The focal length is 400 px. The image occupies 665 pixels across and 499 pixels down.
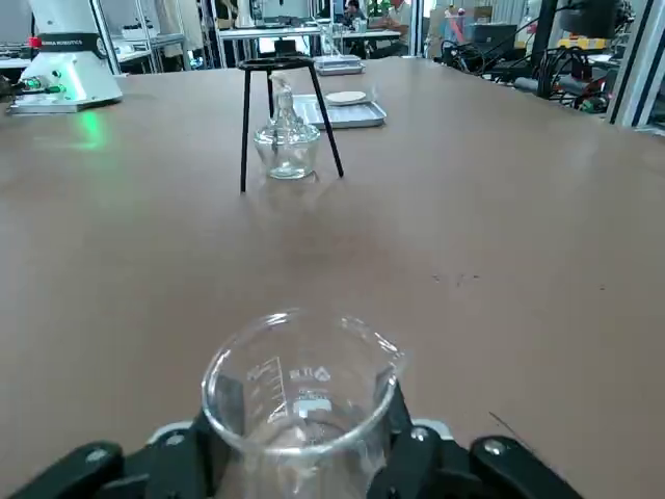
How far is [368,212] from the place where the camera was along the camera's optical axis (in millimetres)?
388

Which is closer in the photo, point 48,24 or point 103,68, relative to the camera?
point 48,24

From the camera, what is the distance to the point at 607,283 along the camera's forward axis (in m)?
0.277

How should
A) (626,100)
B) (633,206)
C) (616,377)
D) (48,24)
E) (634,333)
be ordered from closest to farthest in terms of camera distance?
(616,377)
(634,333)
(633,206)
(626,100)
(48,24)

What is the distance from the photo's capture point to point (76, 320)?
0.262 metres

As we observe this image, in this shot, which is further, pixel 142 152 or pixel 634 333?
pixel 142 152

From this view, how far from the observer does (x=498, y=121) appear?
0.681m

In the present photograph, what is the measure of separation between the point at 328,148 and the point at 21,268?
15.25 inches

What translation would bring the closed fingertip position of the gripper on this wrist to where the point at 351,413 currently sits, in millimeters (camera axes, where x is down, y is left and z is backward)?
(10, -16, -5)

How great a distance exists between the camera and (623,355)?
21.9cm

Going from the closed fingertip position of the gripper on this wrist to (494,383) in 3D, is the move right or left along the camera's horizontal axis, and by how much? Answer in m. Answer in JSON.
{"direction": "right", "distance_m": 0.091}

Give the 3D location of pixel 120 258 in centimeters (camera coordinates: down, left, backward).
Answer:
(0.6, 17.7, -33.1)

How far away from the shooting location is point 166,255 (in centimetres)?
33.1

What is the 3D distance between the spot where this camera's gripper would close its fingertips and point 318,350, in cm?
1.6

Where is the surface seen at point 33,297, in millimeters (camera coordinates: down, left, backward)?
(33, 215, -285)

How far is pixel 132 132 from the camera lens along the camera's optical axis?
0.707 metres

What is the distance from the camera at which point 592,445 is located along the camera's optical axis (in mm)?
175

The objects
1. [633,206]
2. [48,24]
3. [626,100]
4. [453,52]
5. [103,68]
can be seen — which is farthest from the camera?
[453,52]

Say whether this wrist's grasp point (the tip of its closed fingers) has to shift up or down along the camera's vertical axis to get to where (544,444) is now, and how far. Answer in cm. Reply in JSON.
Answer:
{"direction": "down", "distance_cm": 3.1}

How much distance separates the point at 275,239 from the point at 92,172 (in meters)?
0.336

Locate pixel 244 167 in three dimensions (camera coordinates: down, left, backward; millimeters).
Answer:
(-91, 97, -439)

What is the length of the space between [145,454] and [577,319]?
0.245 metres

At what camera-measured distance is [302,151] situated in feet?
1.506

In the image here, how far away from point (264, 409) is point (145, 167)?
466 millimetres

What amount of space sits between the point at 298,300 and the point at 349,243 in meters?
0.085

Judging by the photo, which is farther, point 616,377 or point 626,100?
point 626,100

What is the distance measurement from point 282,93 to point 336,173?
0.110m
